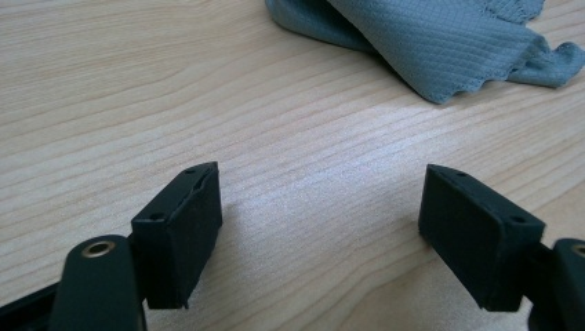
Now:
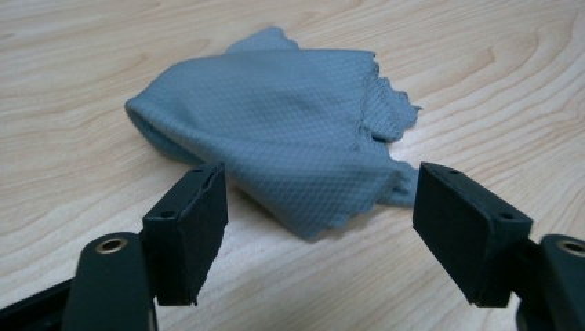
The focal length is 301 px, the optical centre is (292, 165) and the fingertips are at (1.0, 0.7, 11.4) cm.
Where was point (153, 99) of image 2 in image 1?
out of view
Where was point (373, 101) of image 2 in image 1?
out of view
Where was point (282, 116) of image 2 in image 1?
out of view
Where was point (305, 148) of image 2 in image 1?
[445, 8]
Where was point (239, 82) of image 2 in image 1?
out of view
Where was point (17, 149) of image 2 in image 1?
[147, 20]
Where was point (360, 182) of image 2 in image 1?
[499, 48]
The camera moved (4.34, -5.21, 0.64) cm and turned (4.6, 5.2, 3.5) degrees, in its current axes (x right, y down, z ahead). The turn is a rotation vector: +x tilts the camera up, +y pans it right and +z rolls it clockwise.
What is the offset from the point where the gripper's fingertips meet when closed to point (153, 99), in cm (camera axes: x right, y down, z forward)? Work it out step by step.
Match in image 1: out of view, so can't triangulate
Depth by eye ≈ 13.7 cm
Right of the camera = (x - centre x) * depth / focal length = (153 - 292) * 13.7 / 301 = -6.3 cm
Down from the camera = (y - centre y) * depth / focal length = (99 - 165) * 13.7 / 301 = -3.0 cm
Offset = (right, down, depth) - fingertips = (-6.3, -3.0, 13.7) - (1.0, 0.7, 11.4) = (-7.3, -3.7, 2.3) cm
Would the fingertips close on that exact spot? no
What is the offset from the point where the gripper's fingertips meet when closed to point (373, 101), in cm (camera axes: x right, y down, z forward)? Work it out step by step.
Match in image 1: out of view, so can't triangulate
Depth by eye ≈ 16.7 cm
Right of the camera = (x - centre x) * depth / focal length = (373 - 292) * 16.7 / 301 = 4.5 cm
Down from the camera = (y - centre y) * depth / focal length = (101 - 165) * 16.7 / 301 = -3.6 cm
Offset = (right, down, depth) - fingertips = (4.5, -3.6, 16.7) - (1.0, 0.7, 11.4) = (3.5, -4.3, 5.3) cm
Would the fingertips close on that exact spot? no
